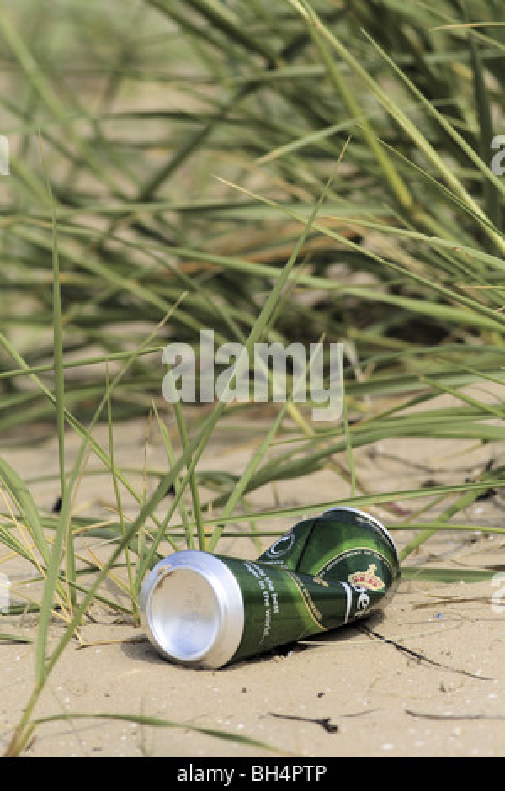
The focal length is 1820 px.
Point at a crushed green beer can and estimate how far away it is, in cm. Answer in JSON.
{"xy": [268, 589], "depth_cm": 98.6}
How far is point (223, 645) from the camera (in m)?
0.96
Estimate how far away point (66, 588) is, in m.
1.04
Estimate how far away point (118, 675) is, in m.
0.98
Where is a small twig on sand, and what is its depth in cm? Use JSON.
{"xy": [421, 655], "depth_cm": 100.3}
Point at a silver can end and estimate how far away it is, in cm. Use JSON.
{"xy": [192, 610], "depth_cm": 97.6}
